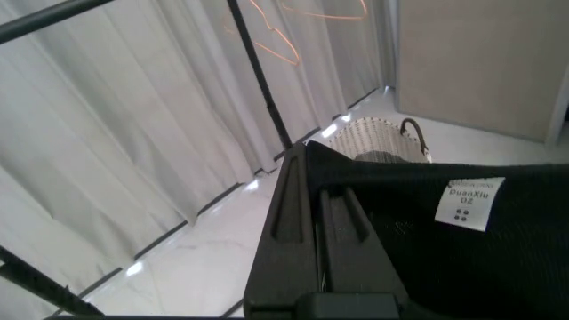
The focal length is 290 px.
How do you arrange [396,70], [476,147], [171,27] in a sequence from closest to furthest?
[171,27]
[476,147]
[396,70]

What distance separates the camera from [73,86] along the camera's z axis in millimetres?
1173

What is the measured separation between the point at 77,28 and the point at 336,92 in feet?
4.67

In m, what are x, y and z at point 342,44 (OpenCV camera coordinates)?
(0.385, -0.757, 1.862)

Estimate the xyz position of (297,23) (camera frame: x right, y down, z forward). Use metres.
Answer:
(0.080, -0.778, 1.617)

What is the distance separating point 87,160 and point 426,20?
5.877 feet

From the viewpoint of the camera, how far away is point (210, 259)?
142.0 centimetres

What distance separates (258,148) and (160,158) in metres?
0.53

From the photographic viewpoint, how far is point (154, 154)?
1470mm

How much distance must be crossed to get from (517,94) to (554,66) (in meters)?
0.17

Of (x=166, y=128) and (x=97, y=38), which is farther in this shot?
(x=166, y=128)

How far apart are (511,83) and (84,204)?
2074mm

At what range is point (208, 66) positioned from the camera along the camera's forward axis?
4.689 ft

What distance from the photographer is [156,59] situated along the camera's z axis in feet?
4.32

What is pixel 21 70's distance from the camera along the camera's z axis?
3.499 ft

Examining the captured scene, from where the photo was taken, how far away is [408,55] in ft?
5.37

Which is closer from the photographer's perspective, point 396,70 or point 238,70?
point 238,70

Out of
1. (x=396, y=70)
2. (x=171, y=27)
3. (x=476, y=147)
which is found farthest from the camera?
(x=396, y=70)

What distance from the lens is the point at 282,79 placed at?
1704mm

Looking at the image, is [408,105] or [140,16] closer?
[140,16]

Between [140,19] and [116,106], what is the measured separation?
0.39 m

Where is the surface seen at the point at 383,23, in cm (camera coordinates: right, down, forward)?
(65.2, -89.8, 186.2)

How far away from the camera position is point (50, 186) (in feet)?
4.14
